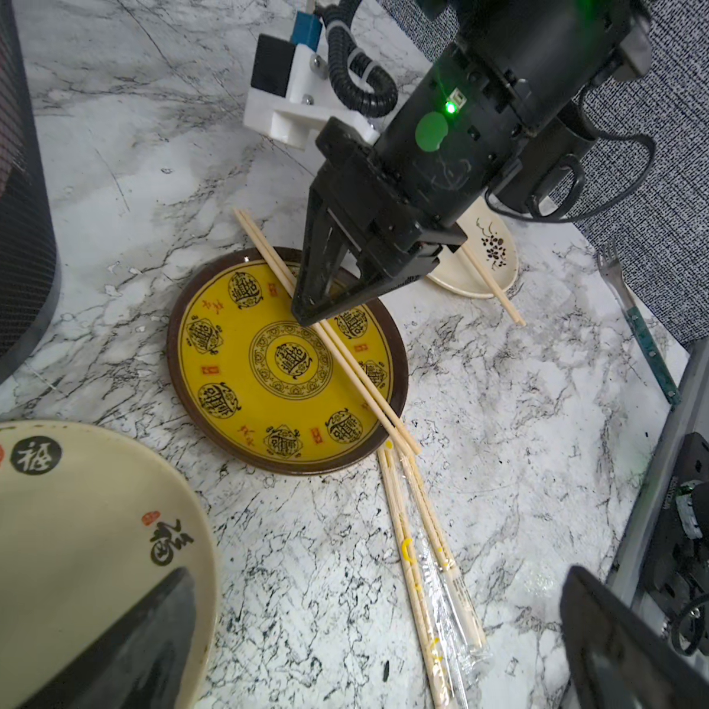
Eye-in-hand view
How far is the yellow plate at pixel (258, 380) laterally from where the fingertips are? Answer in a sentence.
To line the gripper up with the yellow plate at pixel (258, 380), it needs to move 6.7 cm to the left.
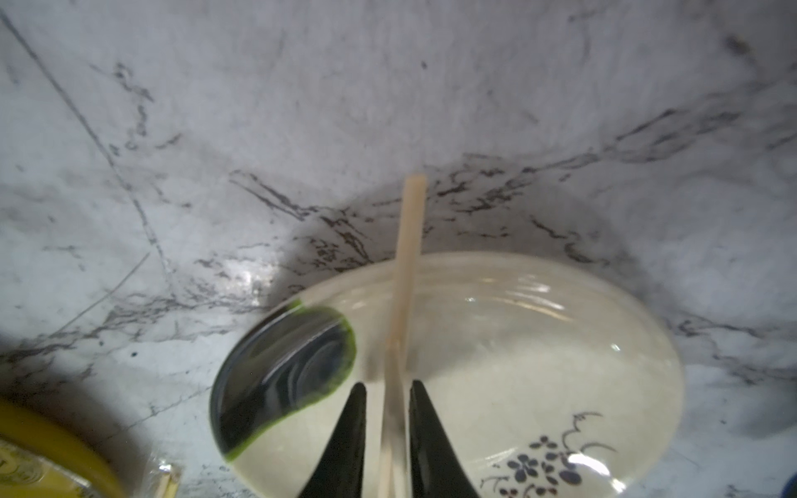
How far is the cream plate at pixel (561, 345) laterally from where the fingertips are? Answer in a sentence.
To line the gripper up with the cream plate at pixel (561, 345), it needs to move 5.5 cm to the right.
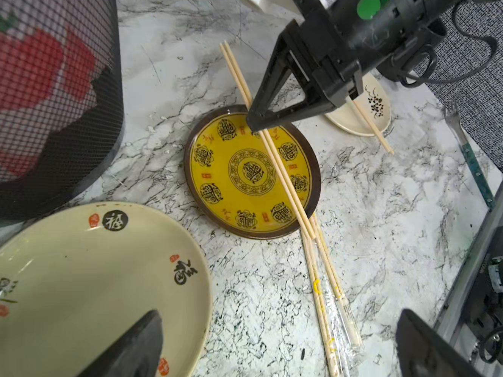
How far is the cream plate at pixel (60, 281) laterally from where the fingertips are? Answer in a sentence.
To line the gripper up with the cream plate at pixel (60, 281), it needs to move 15.3 cm to the left.
